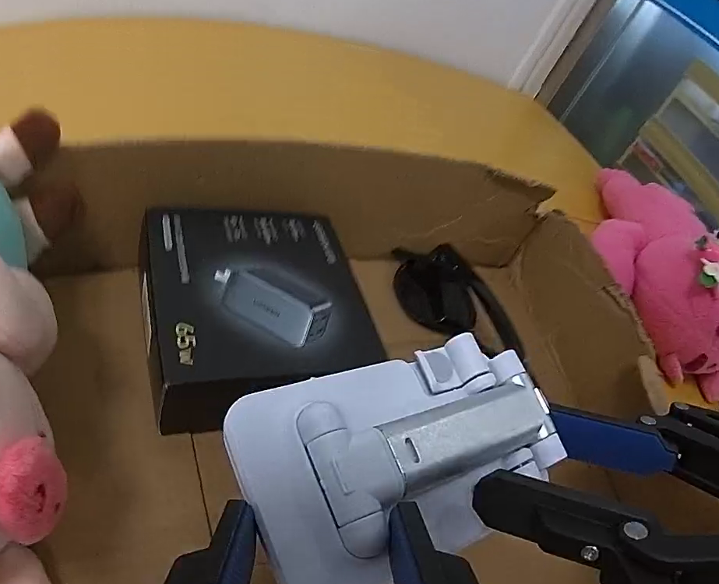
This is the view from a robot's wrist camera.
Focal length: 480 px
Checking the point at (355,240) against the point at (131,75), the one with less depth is the point at (355,240).
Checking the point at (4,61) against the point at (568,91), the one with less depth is the point at (4,61).
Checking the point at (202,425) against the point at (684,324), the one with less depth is the point at (202,425).
